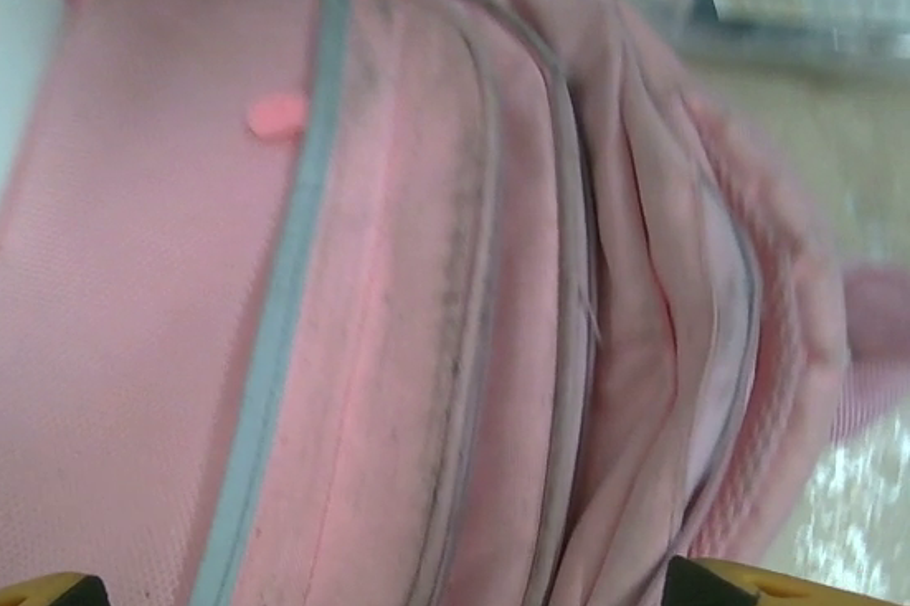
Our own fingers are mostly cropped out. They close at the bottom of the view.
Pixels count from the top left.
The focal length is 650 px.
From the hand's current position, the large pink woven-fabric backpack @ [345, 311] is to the left.
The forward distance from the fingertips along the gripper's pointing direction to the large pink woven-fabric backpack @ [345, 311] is 0.09 metres.
